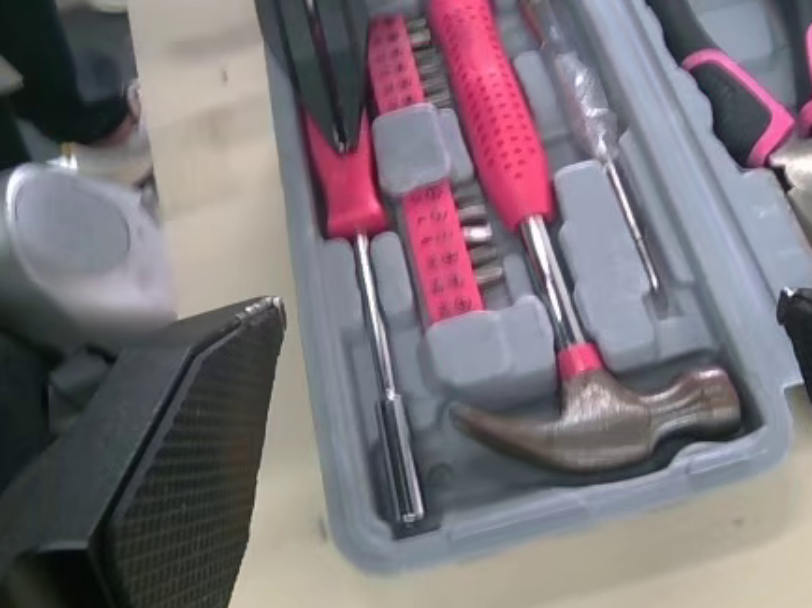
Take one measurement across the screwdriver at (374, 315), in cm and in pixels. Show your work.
Real size ≈ 11.1 cm
Edge pixels: (342, 153), (415, 522)
Size in the image = √((415 − 342)² + (522 − 153)²) = 376 px
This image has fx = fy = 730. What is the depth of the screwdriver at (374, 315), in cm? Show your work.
Depth = focal length × real size ÷ size in the image = 730 × 11.1 ÷ 376 = 21.6 cm
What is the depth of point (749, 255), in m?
0.204
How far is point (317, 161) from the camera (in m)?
0.232
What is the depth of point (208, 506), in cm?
7.1
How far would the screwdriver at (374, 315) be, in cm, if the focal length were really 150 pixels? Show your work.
Depth = focal length × real size ÷ size in the image = 150 × 11.1 ÷ 376 = 4.4 cm
